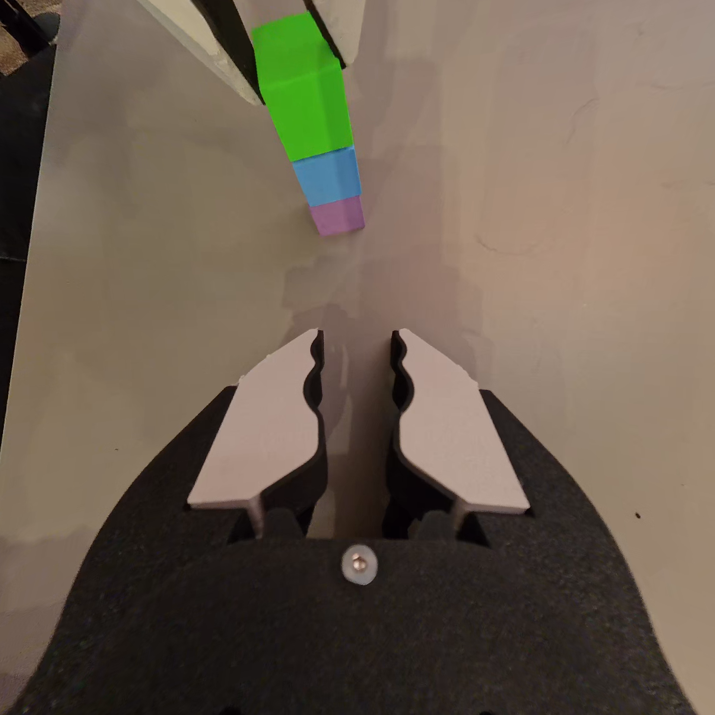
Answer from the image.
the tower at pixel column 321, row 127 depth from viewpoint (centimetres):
10.3
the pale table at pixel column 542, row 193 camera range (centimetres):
15.1
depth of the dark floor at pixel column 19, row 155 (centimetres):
24.3
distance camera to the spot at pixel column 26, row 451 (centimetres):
16.5
